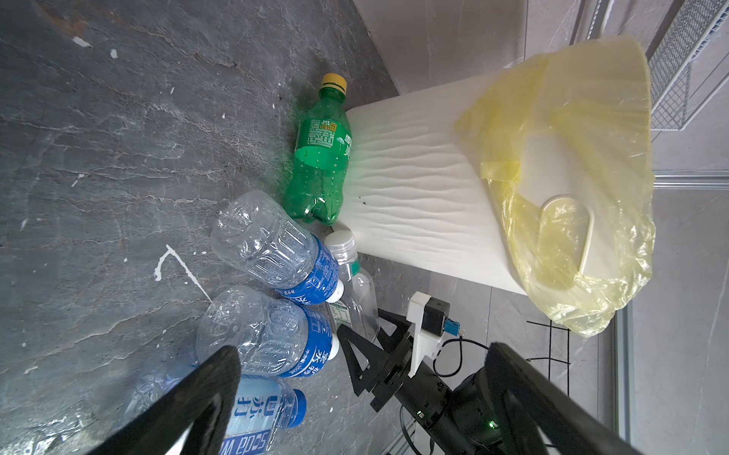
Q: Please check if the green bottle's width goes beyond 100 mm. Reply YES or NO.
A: NO
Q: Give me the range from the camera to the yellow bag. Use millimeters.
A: ~195 mm
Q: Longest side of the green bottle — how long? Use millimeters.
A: ~161 mm
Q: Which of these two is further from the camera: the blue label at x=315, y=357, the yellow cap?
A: the yellow cap
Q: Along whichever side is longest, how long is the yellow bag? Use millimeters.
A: ~203 mm
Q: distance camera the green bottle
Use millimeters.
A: ~260 mm
